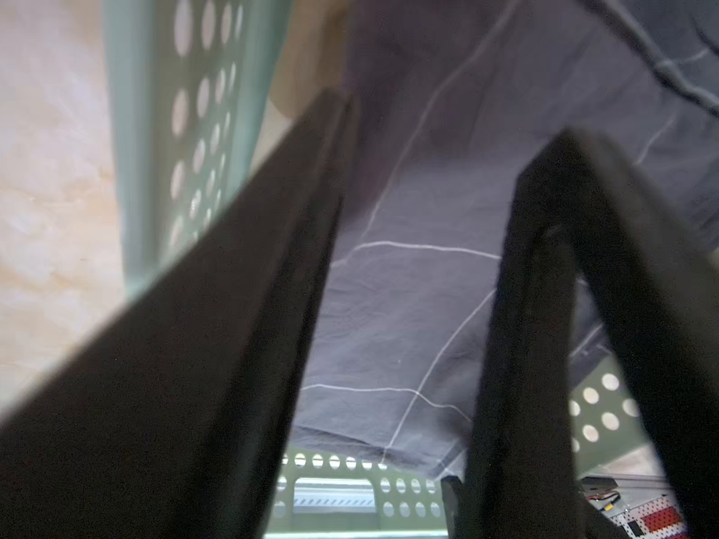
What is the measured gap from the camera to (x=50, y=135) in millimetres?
109

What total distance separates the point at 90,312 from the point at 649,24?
10.12 inches

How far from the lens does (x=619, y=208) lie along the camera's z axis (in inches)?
2.59

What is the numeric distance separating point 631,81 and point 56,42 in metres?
0.20

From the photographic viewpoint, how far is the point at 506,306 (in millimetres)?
83

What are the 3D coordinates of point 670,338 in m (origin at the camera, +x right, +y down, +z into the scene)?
(0.050, 0.010, 0.054)

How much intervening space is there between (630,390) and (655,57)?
11.4 cm

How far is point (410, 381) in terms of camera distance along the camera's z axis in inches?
7.52

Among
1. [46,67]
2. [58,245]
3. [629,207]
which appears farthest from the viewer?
[58,245]

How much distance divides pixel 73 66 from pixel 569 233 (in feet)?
0.53

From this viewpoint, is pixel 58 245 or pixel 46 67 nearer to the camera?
pixel 46 67

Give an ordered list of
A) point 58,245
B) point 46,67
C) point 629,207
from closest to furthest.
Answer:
point 629,207 → point 46,67 → point 58,245

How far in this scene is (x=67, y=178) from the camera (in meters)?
0.12

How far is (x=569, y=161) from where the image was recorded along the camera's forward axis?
0.08 meters

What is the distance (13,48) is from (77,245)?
0.07m

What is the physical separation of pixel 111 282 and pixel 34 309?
0.04 meters

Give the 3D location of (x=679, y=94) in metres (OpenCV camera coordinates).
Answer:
(0.113, -0.059, 0.117)

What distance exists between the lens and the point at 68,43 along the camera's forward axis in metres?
0.09

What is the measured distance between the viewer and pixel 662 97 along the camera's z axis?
118 millimetres

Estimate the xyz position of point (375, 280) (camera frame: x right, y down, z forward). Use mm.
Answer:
(7, 5, 145)

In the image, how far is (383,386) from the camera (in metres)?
0.19

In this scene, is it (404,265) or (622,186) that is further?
(404,265)

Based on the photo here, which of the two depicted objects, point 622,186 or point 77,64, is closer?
point 622,186
